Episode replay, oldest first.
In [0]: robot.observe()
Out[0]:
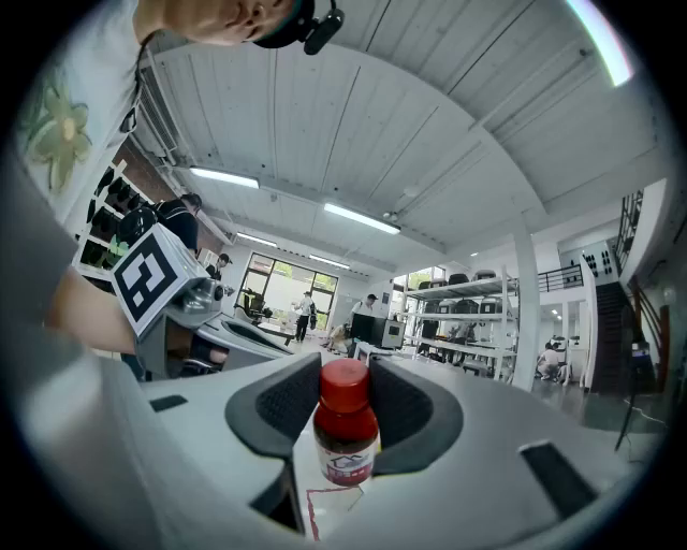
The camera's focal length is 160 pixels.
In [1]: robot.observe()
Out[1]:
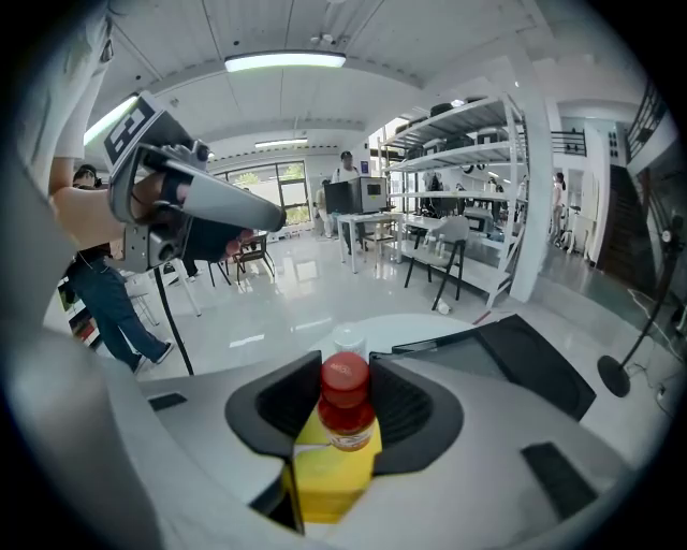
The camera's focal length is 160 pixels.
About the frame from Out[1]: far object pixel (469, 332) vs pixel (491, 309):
pixel (491, 309)
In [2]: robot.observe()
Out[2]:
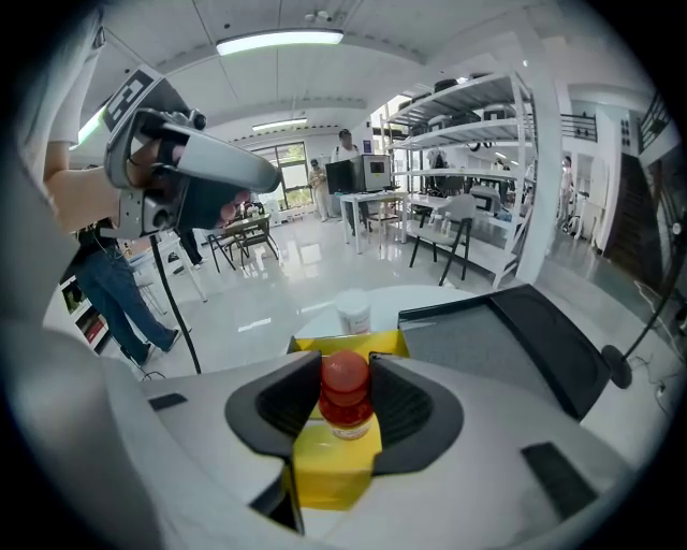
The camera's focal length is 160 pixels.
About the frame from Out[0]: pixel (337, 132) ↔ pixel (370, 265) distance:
3.76 metres
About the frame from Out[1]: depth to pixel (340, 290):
1.93 metres
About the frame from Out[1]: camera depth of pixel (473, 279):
1.45 metres
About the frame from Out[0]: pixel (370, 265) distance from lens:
4.85 metres
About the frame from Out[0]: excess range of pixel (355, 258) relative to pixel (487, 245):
2.44 metres
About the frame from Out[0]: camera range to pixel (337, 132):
1.45 metres
